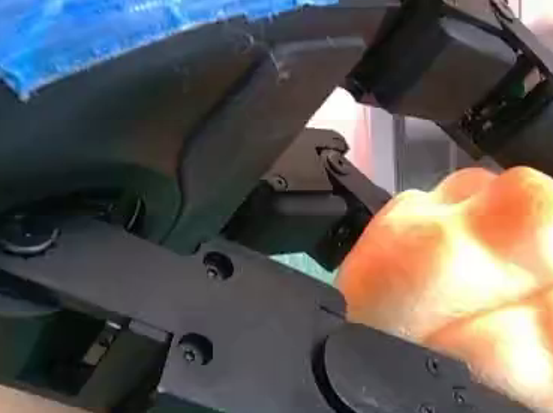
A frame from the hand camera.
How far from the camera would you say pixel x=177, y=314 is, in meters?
0.068

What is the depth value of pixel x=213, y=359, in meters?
0.068

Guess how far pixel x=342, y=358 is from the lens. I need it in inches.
3.0

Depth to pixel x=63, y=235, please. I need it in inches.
2.6

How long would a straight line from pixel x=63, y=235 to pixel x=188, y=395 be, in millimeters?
22

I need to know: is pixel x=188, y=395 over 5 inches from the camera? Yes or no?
No

